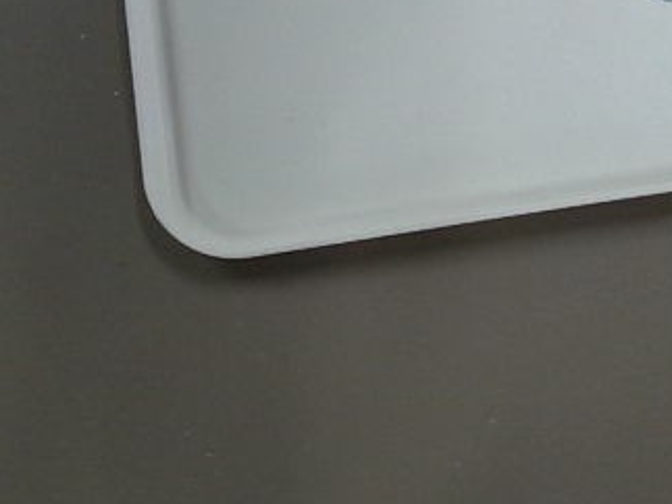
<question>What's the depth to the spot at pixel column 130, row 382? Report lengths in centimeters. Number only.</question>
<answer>34.5</answer>
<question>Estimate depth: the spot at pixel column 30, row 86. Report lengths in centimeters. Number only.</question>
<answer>37.0</answer>
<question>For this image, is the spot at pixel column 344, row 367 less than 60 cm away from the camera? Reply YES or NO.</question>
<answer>YES</answer>
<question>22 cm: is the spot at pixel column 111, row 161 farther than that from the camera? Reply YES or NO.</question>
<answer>YES</answer>
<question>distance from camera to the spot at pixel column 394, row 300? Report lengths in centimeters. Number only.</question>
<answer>34.1</answer>
